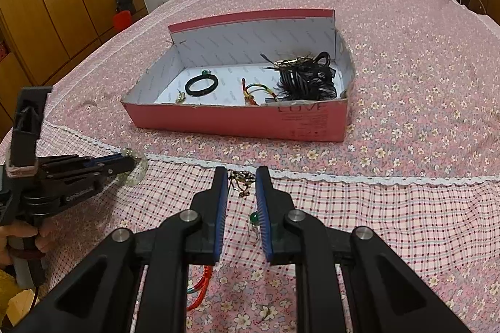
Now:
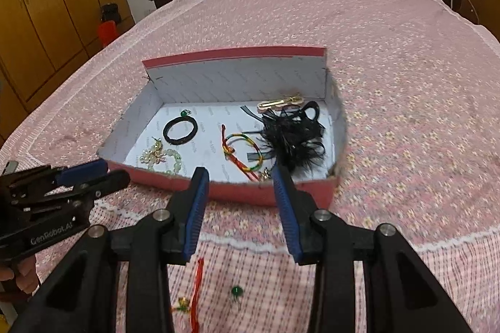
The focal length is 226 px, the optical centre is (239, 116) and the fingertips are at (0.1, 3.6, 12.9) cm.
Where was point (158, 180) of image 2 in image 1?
[181, 115]
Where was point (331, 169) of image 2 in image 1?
[343, 93]
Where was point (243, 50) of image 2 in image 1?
[261, 13]
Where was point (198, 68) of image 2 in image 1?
[220, 31]
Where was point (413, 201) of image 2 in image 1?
[421, 141]
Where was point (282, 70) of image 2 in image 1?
[296, 31]
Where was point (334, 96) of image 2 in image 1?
[343, 51]
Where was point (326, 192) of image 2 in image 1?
[340, 116]
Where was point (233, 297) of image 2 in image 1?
[251, 225]
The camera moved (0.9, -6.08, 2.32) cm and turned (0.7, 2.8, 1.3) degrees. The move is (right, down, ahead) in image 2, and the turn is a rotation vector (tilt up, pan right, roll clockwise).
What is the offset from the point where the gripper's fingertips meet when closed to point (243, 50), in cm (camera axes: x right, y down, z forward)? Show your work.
Match in image 1: (261, 13)
Lens distortion: too large to triangulate
Depth by eye ≈ 27.5 cm
Right of the camera ≈ 0.4 cm
Down from the camera ≈ -8.4 cm
From the fingertips = (right, down, depth) - fingertips = (0.4, -8.4, 27.5) - (0.1, 3.6, 12.9) = (0.3, -12.0, 14.6) cm
Would the fingertips close on that exact spot? no
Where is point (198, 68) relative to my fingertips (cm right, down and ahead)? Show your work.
Match in image 1: (220, 31)
Lens distortion: too large to triangulate
Depth by eye ≈ 31.3 cm
Right of the camera ≈ -5.8 cm
Down from the camera ≈ -6.9 cm
From the fingertips = (right, down, depth) - fingertips = (-5.8, -6.9, 31.3) - (0.1, 3.6, 12.9) = (-5.9, -10.5, 18.4) cm
Would the fingertips close on that exact spot? no
